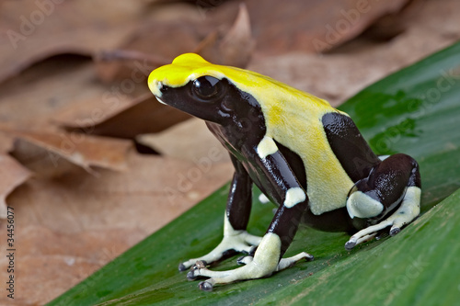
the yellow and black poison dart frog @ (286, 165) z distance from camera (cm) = 11.1
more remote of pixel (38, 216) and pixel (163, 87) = pixel (38, 216)
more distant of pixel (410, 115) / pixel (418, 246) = pixel (410, 115)
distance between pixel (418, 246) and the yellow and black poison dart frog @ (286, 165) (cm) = 2.6
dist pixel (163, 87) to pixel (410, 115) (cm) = 4.6
